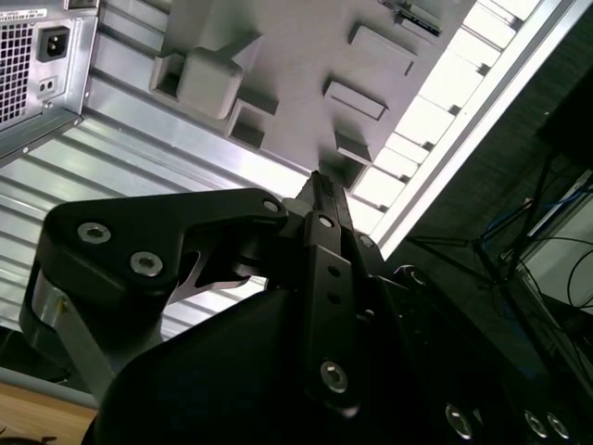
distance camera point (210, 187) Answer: 15.4 in
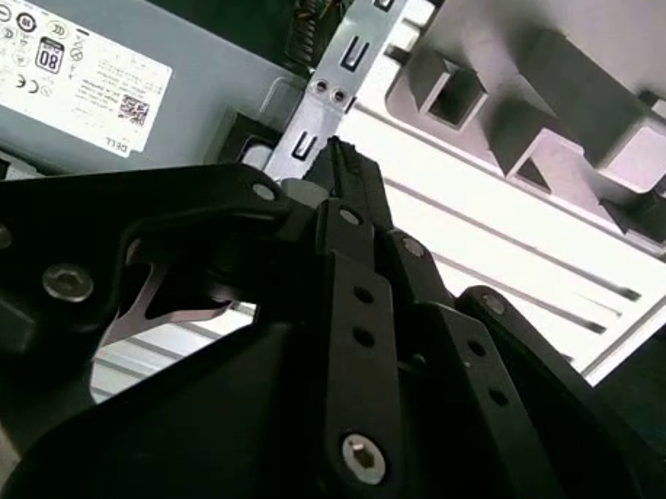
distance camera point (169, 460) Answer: 2.4 in
